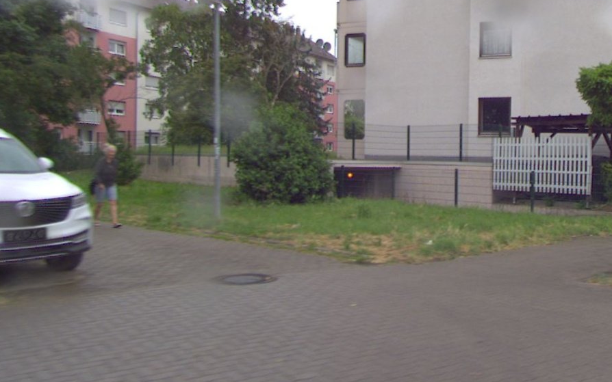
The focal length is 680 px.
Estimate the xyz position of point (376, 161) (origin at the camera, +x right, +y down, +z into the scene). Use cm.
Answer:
(249, -97, 2350)

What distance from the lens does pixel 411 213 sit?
48.4 feet

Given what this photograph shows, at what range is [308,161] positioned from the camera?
1936 centimetres

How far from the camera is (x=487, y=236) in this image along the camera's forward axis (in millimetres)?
11125

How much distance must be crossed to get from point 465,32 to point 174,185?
12192 mm

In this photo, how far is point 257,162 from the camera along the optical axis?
19.0m

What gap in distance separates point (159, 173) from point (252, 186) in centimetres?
1482

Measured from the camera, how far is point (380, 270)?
28.7ft

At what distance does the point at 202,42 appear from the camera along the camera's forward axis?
2214 inches

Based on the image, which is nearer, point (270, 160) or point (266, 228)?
point (266, 228)

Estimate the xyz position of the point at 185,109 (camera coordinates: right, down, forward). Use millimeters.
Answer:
(-3246, -2172, 19582)

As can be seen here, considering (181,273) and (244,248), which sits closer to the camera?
(181,273)

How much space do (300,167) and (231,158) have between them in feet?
6.54

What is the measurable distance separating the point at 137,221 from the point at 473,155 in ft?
44.8

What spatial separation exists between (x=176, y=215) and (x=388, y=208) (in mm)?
4749

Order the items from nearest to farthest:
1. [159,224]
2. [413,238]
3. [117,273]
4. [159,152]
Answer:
1. [117,273]
2. [413,238]
3. [159,224]
4. [159,152]

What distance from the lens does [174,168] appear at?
31780mm

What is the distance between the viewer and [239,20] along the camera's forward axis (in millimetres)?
52821

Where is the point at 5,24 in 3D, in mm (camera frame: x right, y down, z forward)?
(-14315, -7871, 35810)

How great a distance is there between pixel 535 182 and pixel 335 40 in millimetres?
12528

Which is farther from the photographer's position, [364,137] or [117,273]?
[364,137]

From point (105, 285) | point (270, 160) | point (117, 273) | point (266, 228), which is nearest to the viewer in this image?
point (105, 285)

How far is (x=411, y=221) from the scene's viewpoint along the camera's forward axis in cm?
1370
